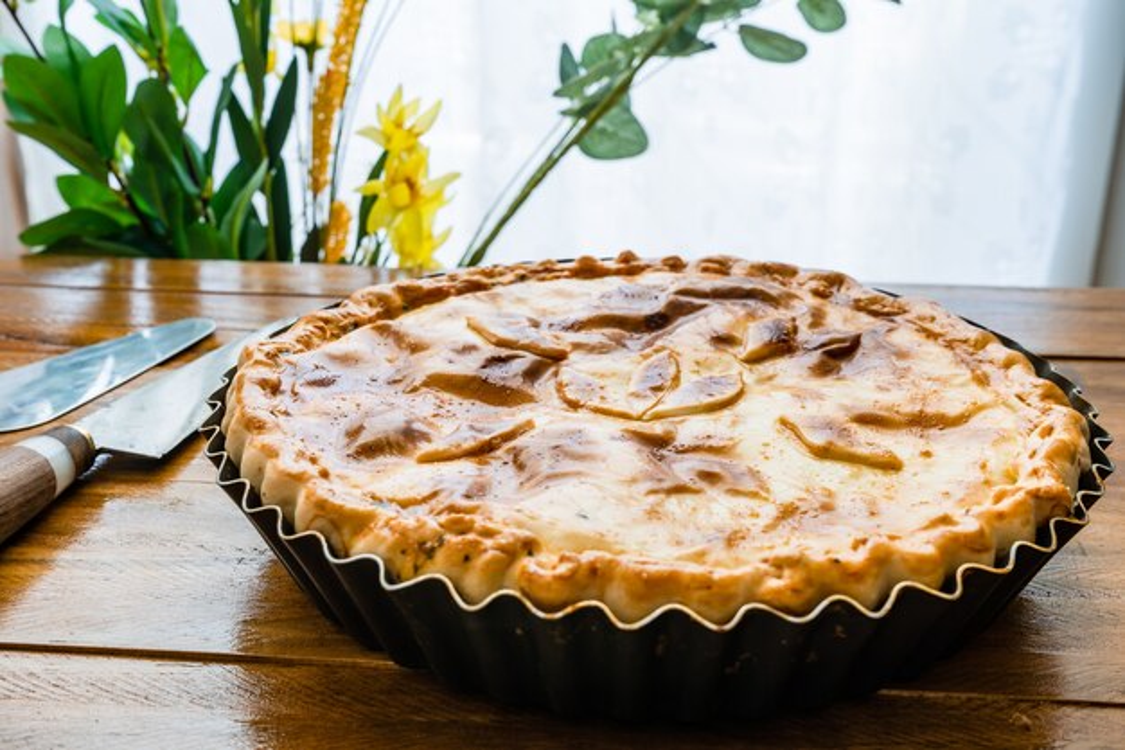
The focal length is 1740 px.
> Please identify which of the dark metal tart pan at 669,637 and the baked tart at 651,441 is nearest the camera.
dark metal tart pan
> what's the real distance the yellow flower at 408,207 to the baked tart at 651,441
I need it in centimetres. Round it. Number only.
34
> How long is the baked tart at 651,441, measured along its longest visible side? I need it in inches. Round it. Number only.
11
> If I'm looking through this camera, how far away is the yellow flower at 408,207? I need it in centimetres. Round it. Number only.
88
